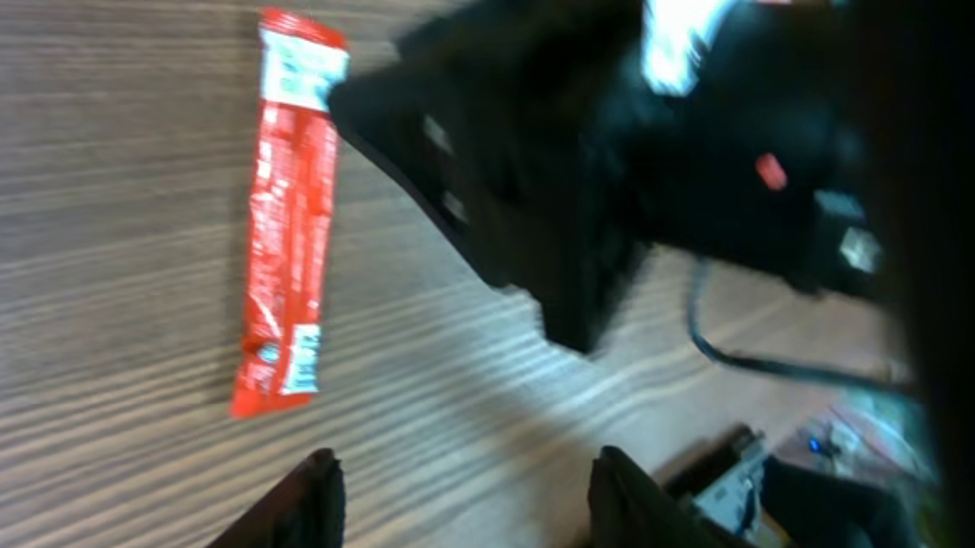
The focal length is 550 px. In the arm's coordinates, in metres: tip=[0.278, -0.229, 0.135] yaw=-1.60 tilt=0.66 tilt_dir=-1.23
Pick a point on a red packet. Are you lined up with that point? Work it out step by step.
Red packet: pixel (306, 56)
Spot straight below the gripper: (244, 290)
Offset right in the picture ≈ 0.028 m
Offset up in the picture ≈ 0.086 m
Picture right, in the arm's axes = (cos(yaw), sin(yaw)) = (cos(-1.60), sin(-1.60)) = (-0.029, -1.000)
Picture up, in the arm's axes = (-sin(yaw), cos(yaw)) = (1.000, -0.029)
Move = offset right · picture right + offset up · picture up = 0.028 · (-0.029, -1.000) + 0.086 · (1.000, -0.029) = (0.085, -0.030) m
New position = tip + move = (0.278, -0.229) + (0.085, -0.030) = (0.363, -0.259) m
Distance to move = √(0.085² + (-0.030)²) = 0.090 m
Lined up (within 0.02 m)? 0.090 ≥ 0.02, so no
